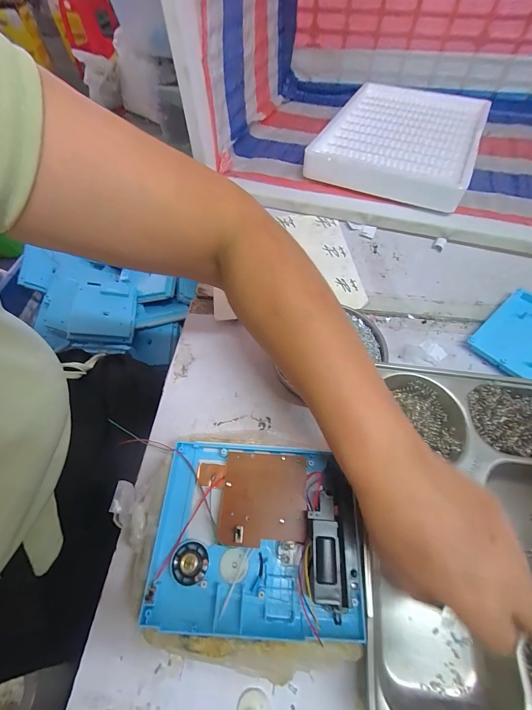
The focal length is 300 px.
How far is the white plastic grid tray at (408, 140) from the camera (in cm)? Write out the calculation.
Endpoints: (308, 145), (469, 184)
True size ≈ 30.3 cm
Size in the image = √((469 − 308)² + (184 − 145)²) = 166 px
Depth = focal length × true size ÷ size in the image = 300 × 30.3 ÷ 166 = 54.8 cm
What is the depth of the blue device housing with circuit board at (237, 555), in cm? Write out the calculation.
Endpoints: (148, 565), (364, 566)
True size ≈ 17.2 cm
Size in the image = √((364 − 148)² + (566 − 565)²) = 216 px
Depth = focal length × true size ÷ size in the image = 300 × 17.2 ÷ 216 = 23.9 cm
